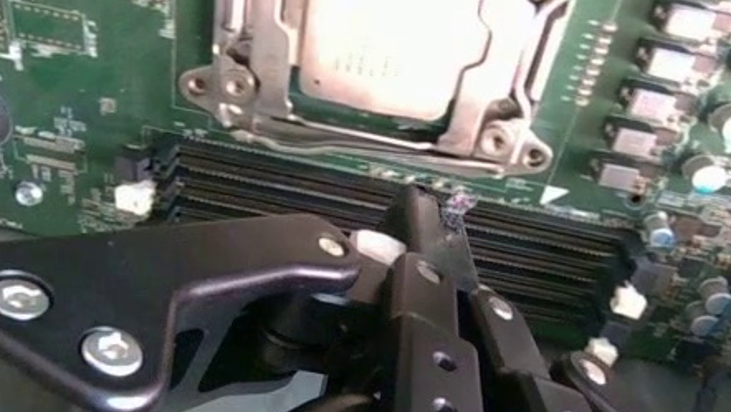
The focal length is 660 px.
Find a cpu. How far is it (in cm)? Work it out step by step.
Pixel: (389, 19)
Opposite edges: (306, 8), (486, 36)
Size in the image = √((486 − 306)² + (36 − 8)²) = 182 px
True size ≈ 4.3 cm
Distance from the camera = focal length × true size ÷ size in the image = 660 × 4.3 ÷ 182 = 15.6 cm
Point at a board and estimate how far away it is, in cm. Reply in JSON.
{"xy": [58, 60], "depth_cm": 17.7}
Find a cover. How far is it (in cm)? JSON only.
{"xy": [513, 35], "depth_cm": 15.5}
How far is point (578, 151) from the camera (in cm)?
17.8
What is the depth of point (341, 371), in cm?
11.2
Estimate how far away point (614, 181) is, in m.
0.175
